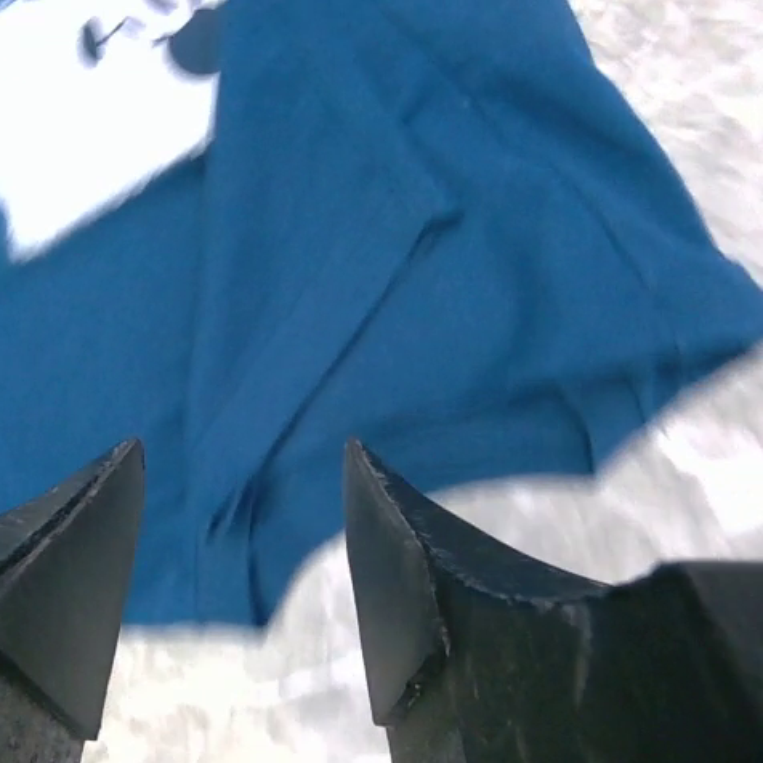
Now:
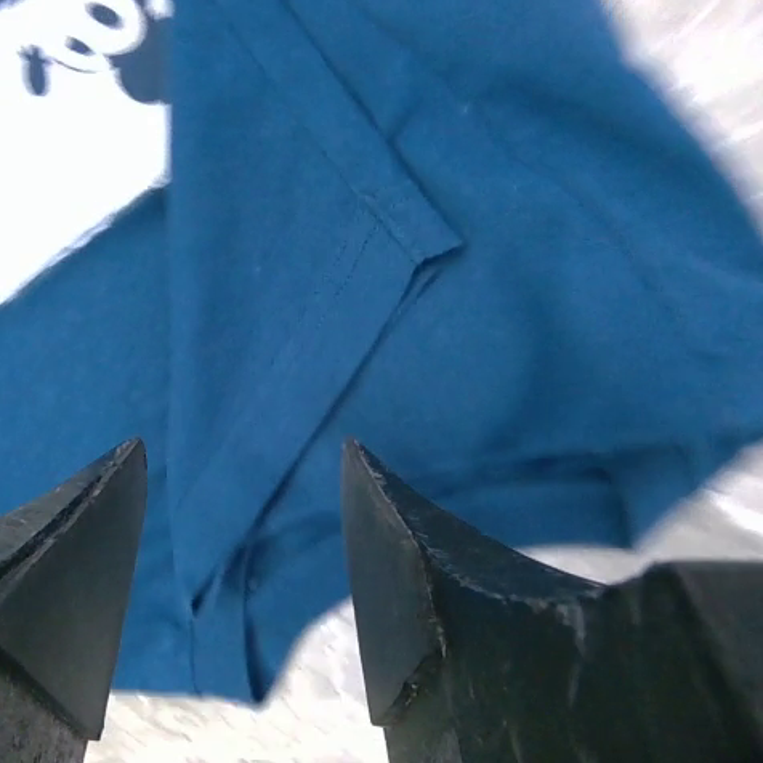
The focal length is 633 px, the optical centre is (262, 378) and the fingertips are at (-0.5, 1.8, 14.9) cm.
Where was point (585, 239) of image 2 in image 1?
[564, 211]
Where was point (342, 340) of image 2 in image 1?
[354, 291]
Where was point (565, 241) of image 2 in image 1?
[547, 212]
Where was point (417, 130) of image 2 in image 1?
[427, 116]
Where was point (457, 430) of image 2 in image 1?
[450, 369]
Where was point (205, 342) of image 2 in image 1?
[231, 291]
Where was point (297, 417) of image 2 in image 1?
[310, 360]
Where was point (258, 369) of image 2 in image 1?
[279, 317]
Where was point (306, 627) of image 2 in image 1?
[308, 557]
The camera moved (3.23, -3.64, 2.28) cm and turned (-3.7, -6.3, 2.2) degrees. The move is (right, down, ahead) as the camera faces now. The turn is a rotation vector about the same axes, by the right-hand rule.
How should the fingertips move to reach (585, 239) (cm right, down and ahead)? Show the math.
Same point in image 1: (564, 211)
Lens distortion: small
Corrected for the turn = (564, 211) rotated by (3.7, 6.3, -2.2) degrees = (654, 140)
Shift in y = 140 - 239 = -99 px
Pixels from centre = 140 - 378 = -238 px
Depth = (focal length × move down - pixels from centre × move ahead) / shift = (633 × (-3.64) - (-238) × 2.28) / (-99) = (-2304.12 - (-542.64)) / (-99) = -1761.48 / (-99) = 17.8 cm
Right of the camera = (x - centre x) × depth / focal length = (585 - 262) × 17.8 / 633 = 9.1 cm
Down from the camera = (y - centre y) × depth / focal length = (239 - 378) × 17.8 / 633 = -3.9 cm
Offset = (right, down, depth) - fingertips = (9.1, -3.9, 17.8) - (-0.5, 1.8, 14.9) = (9.6, -5.7, 2.9) cm
Between the fingers? no
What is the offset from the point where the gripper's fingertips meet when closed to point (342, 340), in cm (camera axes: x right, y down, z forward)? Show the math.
Same point in image 1: (354, 291)
Lens distortion: small
Corrected for the turn = (354, 291) rotated by (3.7, 6.3, -2.2) degrees = (424, 241)
Shift in y = 241 - 340 = -99 px
Pixels from centre = 241 - 378 = -137 px
Depth = (focal length × move down - pixels from centre × move ahead) / shift = (633 × (-3.64) - (-137) × 2.28) / (-99) = (-2304.12 - (-312.36)) / (-99) = -1991.76 / (-99) = 20.1 cm
Right of the camera = (x - centre x) × depth / focal length = (342 - 262) × 20.1 / 633 = 2.5 cm
Down from the camera = (y - centre y) × depth / focal length = (340 - 378) × 20.1 / 633 = -1.2 cm
Offset = (right, down, depth) - fingertips = (2.5, -1.2, 20.1) - (-0.5, 1.8, 14.9) = (3.0, -3.0, 5.2) cm
Between the fingers? no
